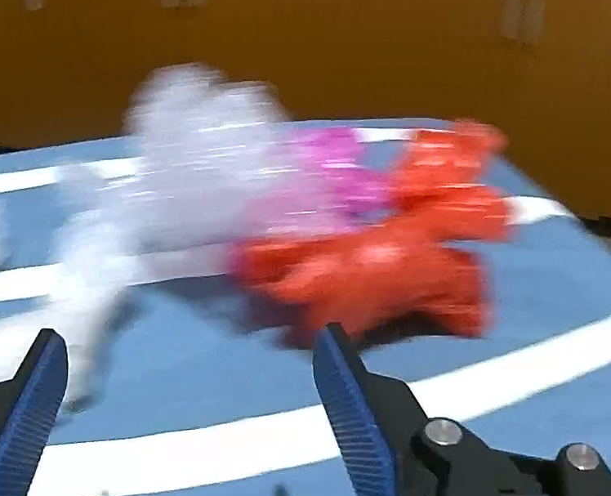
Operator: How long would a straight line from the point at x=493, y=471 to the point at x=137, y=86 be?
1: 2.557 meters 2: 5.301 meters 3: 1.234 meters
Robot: 3: 1.234 meters
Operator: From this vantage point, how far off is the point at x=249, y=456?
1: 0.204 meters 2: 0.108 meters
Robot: 1: 0.204 meters
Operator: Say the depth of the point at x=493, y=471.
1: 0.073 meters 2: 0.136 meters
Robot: 1: 0.073 meters
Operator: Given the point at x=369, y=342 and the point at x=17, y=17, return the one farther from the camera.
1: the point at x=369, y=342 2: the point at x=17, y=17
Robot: 2: the point at x=17, y=17
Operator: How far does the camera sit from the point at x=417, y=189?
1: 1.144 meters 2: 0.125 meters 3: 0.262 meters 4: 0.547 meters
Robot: 3: 0.262 meters
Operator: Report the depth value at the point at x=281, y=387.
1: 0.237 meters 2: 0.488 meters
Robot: 1: 0.237 meters
